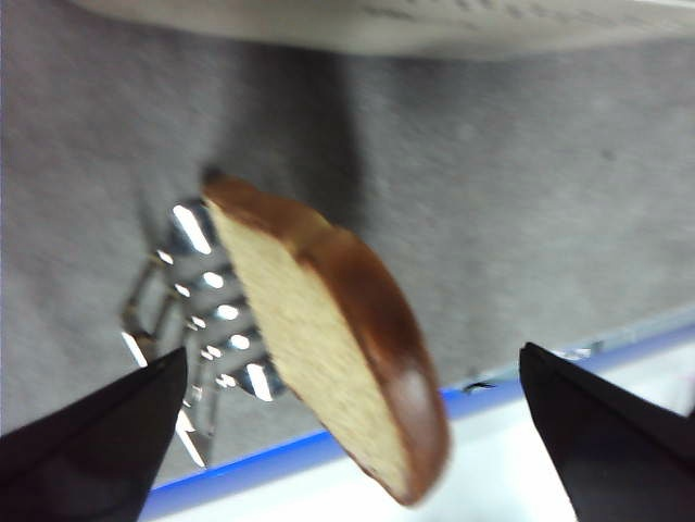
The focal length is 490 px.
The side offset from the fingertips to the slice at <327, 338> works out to 1.0cm left.
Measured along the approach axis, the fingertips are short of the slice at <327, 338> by 3.5cm.
